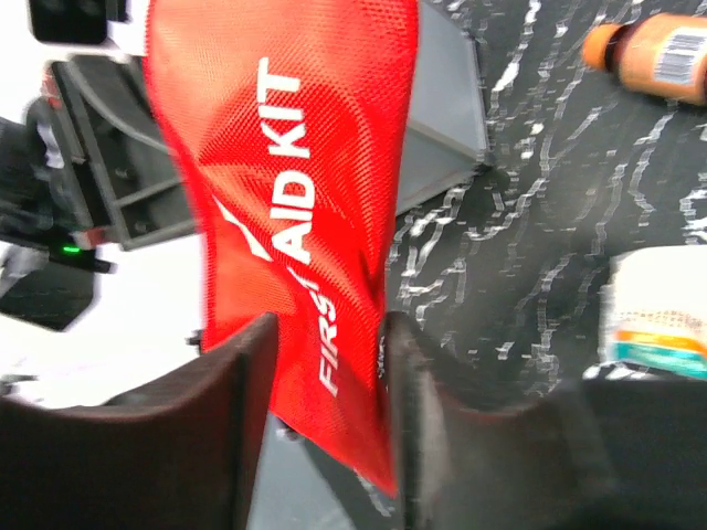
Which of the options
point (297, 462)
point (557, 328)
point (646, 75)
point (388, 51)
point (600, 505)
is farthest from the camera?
point (297, 462)

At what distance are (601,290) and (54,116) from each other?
34.5 cm

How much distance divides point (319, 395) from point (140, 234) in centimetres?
13.1

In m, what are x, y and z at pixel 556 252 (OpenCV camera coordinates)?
(0.152, -0.013, 0.327)

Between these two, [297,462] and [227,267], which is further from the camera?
[297,462]

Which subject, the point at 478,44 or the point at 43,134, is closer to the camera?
the point at 43,134

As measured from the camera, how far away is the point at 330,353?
17.1 cm

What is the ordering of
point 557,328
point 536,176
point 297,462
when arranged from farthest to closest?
1. point 297,462
2. point 536,176
3. point 557,328

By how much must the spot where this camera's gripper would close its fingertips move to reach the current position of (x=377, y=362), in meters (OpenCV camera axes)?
(0.017, 0.019, 0.018)

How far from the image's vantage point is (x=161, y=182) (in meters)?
0.22

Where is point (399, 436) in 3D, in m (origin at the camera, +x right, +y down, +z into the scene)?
(0.011, 0.041, 0.106)

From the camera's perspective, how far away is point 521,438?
0.04 meters

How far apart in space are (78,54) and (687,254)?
0.35 m

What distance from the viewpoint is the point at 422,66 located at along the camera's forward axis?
14.22 inches

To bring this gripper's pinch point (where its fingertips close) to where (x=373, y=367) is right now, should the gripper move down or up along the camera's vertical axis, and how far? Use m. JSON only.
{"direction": "down", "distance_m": 0.021}

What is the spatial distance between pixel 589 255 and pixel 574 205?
40mm

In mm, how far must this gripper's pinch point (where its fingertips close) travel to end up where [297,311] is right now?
16

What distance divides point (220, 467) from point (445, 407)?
0.137 ft

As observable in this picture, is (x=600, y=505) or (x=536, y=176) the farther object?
(x=536, y=176)

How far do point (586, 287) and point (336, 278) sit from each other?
0.774 feet

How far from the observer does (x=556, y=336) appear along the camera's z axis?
0.32 meters

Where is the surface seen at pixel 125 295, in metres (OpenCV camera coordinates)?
(-0.388, 0.044, 0.732)

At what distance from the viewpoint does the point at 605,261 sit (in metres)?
0.30

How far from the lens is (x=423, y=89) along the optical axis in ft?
1.16

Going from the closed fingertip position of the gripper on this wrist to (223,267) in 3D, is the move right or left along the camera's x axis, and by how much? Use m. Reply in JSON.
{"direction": "left", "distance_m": 0.041}

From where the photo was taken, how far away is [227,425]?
0.265ft

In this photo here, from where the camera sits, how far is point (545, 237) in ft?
1.10
